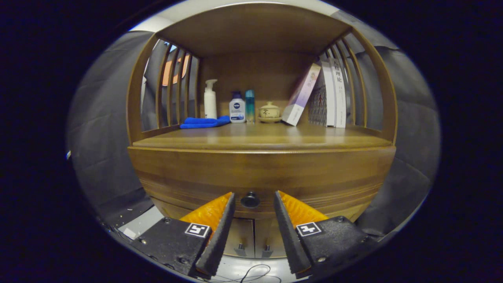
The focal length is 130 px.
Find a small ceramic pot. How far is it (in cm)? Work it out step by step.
Pixel: (269, 110)
Endpoints: (259, 109), (279, 109)
Apparent span = 279 - 259 = 20 px
Physical span ≈ 8.1 cm
Depth = focal length · physical span / apparent span = 130 · 8.1 / 20 = 52.6 cm
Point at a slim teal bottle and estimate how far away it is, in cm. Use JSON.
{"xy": [250, 93], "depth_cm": 50.8}
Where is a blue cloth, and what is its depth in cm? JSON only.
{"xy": [194, 123], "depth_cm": 42.1}
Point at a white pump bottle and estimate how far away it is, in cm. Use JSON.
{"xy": [210, 95], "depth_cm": 48.0}
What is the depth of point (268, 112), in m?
0.493
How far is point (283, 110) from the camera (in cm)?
55.6
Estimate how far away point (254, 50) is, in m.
0.403
